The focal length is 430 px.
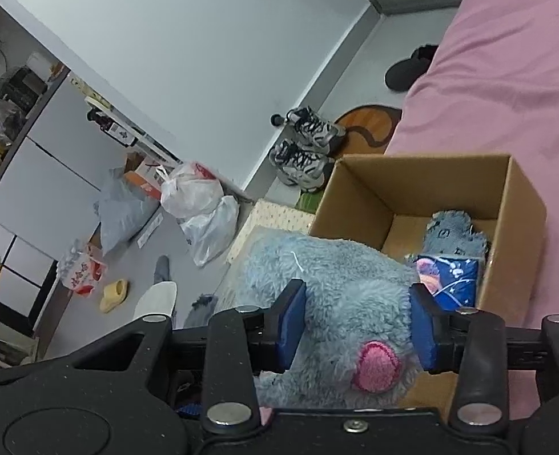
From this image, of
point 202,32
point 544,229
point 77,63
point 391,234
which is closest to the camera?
point 544,229

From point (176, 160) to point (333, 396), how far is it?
145.3cm

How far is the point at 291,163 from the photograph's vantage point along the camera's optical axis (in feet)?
4.095

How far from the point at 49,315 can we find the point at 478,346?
297.6cm

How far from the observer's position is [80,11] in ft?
3.264

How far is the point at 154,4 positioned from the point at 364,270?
4.040ft

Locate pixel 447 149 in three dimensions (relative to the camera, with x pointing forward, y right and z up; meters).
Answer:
(0.388, 0.164, 0.076)

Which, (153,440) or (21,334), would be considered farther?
(21,334)

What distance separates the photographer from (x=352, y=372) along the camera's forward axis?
13.5 centimetres

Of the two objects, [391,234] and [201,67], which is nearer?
[391,234]

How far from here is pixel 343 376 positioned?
0.136 meters

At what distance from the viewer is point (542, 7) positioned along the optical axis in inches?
14.64

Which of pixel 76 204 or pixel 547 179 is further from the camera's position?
pixel 76 204

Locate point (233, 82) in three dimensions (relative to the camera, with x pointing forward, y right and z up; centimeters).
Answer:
(131.2, -15.7, 46.0)

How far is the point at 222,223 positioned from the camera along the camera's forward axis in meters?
1.388

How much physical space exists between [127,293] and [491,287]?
1.800 m

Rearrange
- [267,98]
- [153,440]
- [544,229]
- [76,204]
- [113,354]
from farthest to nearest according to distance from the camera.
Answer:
[76,204], [267,98], [544,229], [113,354], [153,440]

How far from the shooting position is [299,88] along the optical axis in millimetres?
1447

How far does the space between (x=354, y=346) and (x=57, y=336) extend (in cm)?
267.2

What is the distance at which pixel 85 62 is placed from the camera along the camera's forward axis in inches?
41.48

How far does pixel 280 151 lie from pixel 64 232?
5.274 feet

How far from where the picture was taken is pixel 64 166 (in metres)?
2.143

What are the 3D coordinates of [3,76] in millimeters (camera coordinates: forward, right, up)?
(2099, -1751, 847)
